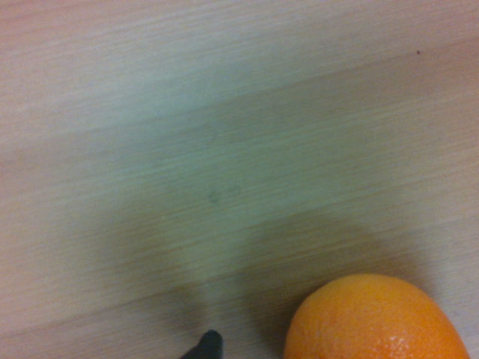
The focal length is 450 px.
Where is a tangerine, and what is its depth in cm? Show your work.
Position in the image: (378, 318)
Edges: (293, 316), (446, 316)
Size in pixels = 446 - 293 = 153 px
Physical size ≈ 3.8 cm
Distance = focal length * physical size / size in pixels = 450 * 3.8 / 153 = 11.2 cm
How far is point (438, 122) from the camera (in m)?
0.133
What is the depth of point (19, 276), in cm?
12.9
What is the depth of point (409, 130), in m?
0.133
